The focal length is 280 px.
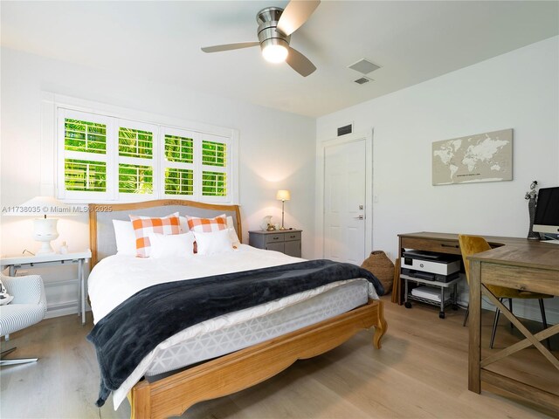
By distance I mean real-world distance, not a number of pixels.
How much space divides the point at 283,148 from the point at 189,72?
1.91 meters

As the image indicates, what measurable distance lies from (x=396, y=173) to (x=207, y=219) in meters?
2.67

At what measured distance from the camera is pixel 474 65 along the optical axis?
317cm

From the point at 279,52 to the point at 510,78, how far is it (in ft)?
8.22

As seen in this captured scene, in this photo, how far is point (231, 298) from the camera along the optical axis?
1.52m

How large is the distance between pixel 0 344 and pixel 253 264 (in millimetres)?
2178

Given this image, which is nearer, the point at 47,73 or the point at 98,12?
the point at 98,12

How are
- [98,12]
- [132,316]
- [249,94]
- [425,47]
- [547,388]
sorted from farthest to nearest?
[249,94] → [425,47] → [98,12] → [547,388] → [132,316]

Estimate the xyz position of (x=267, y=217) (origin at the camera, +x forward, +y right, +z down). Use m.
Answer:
(4.36, -0.18, 0.13)

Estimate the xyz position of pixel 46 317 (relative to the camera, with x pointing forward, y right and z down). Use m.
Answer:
(2.92, -2.43, 1.12)

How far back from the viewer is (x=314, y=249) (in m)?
5.18

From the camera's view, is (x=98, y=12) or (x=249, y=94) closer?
(x=98, y=12)

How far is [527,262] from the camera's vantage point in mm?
1535

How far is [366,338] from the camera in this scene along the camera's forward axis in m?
2.48

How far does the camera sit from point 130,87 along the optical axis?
11.1ft

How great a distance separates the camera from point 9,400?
1.65m

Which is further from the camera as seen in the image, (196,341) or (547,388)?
(547,388)

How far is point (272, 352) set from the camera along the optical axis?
1628 millimetres

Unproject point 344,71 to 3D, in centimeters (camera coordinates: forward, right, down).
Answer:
(329, 76, -163)

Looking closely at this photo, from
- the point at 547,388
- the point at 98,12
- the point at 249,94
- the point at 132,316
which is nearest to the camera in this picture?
the point at 132,316

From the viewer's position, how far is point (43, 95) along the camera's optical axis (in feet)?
9.53

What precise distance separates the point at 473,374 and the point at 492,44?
9.79 feet

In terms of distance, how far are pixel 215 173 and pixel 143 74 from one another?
148cm
